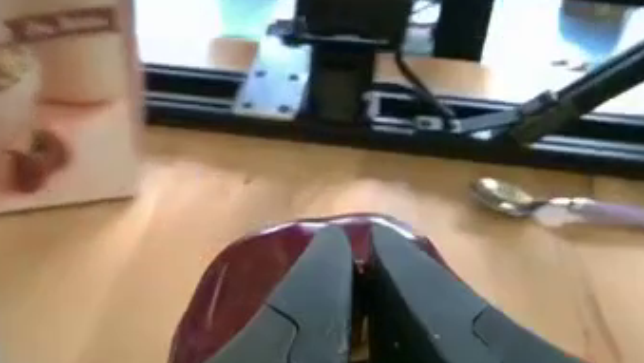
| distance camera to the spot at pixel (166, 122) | 50.9 centimetres |
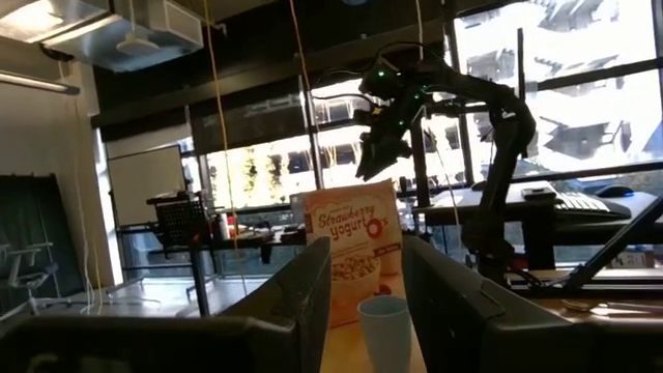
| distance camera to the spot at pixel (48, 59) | 390.8 centimetres |
